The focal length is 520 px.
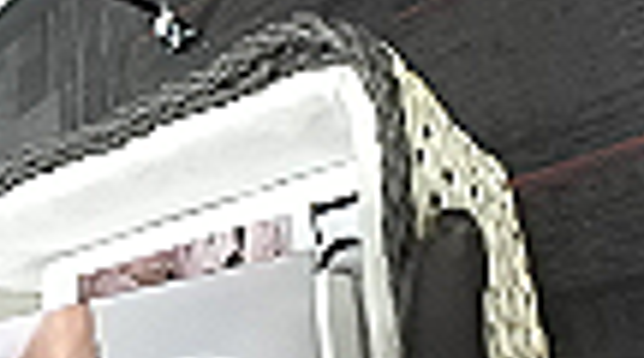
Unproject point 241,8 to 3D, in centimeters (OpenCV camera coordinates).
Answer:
(-16.6, -35.2, 108.4)

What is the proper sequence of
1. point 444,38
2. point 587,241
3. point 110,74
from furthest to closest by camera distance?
point 110,74 > point 444,38 > point 587,241

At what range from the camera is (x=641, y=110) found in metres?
0.650

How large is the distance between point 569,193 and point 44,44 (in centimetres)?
148.2

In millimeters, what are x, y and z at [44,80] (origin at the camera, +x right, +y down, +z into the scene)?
(-800, -284, 1502)

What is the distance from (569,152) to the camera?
2.258ft

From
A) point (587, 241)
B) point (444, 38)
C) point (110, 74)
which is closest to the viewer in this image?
point (587, 241)

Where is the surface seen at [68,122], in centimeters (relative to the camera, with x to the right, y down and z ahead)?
(-67.7, -15.1, 139.0)

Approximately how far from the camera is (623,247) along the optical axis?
636mm

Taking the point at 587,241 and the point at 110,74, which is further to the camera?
the point at 110,74

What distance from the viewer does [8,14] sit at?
154.7 cm

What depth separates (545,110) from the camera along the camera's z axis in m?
0.714

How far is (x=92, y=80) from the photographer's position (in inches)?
53.63

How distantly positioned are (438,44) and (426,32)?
3.2 centimetres

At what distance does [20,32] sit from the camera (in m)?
1.617

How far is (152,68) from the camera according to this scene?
122.3 cm

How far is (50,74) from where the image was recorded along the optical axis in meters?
1.489

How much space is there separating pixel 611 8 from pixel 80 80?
1245 mm

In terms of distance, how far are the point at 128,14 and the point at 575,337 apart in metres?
1.206

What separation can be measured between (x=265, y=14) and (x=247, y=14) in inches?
2.06

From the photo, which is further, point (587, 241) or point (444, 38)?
point (444, 38)

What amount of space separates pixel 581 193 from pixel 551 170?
0.161 ft
